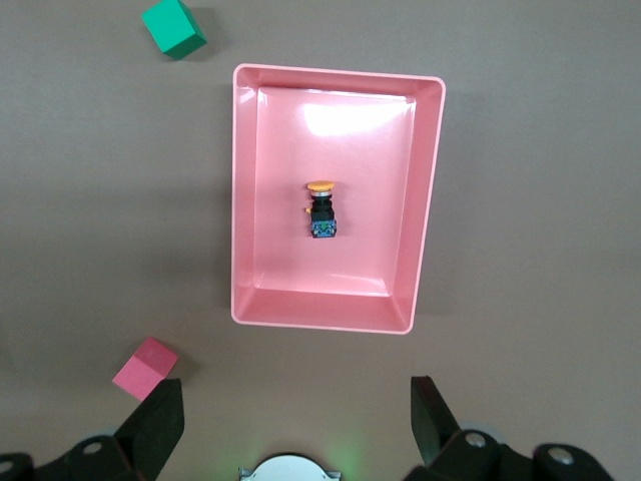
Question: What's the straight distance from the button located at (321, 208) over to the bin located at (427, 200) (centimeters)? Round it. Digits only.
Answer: 15

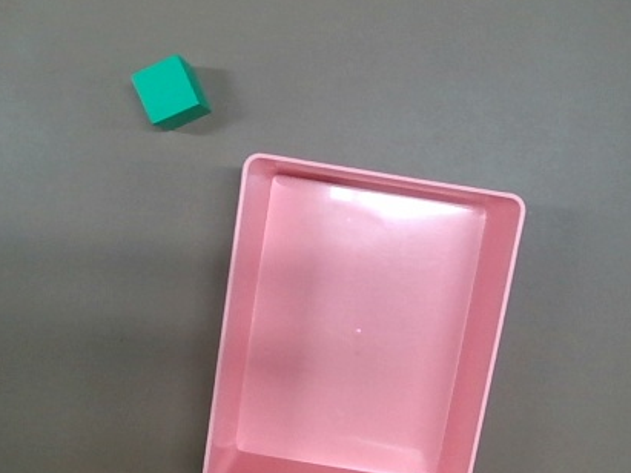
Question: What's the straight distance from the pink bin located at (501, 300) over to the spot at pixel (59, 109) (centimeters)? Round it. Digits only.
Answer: 48

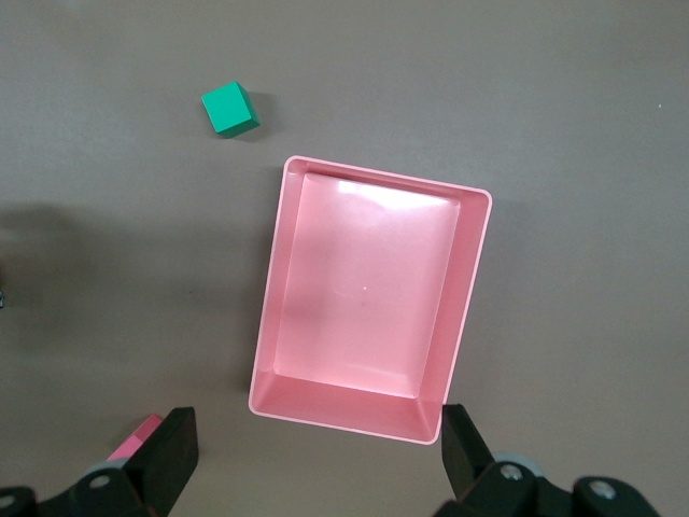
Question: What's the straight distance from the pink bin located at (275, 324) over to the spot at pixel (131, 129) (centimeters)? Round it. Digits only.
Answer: 34

